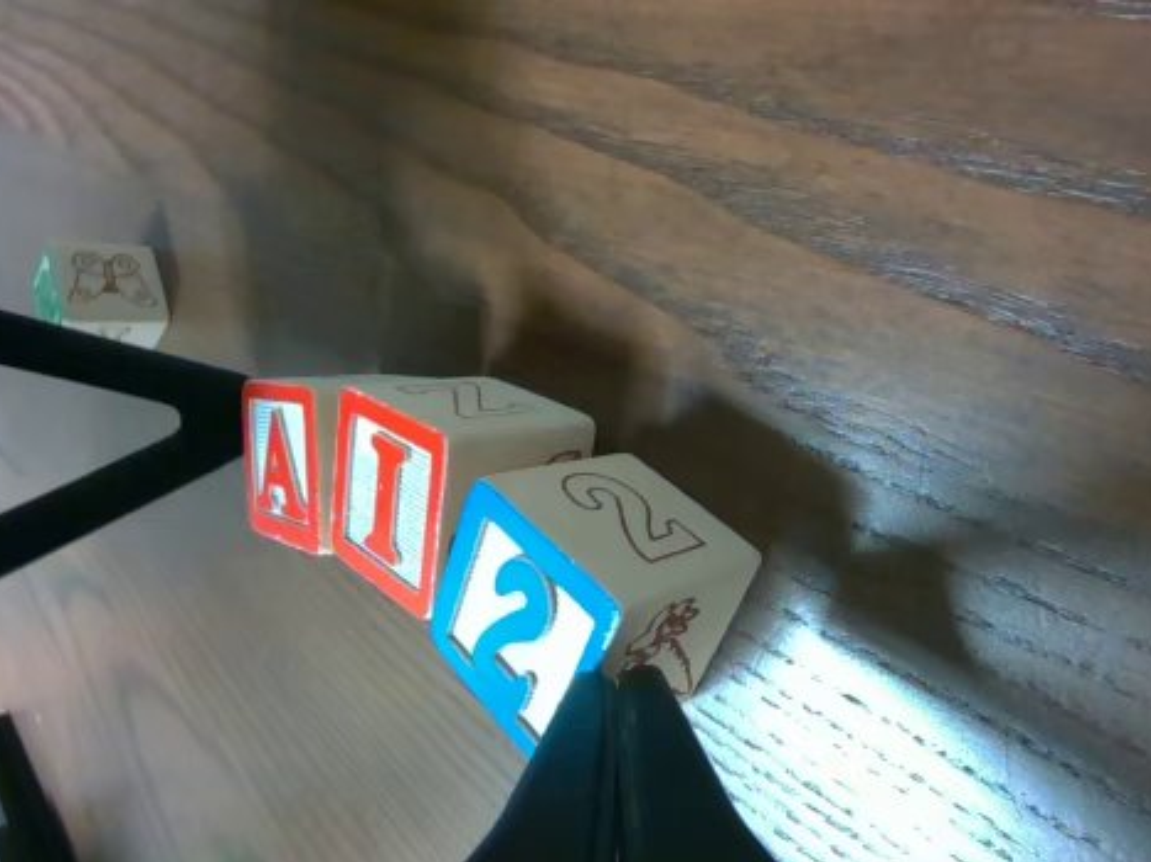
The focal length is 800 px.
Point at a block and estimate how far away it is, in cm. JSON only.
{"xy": [600, 575], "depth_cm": 9.3}
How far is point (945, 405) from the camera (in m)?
0.093
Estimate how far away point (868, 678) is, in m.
0.103
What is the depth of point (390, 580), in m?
0.122
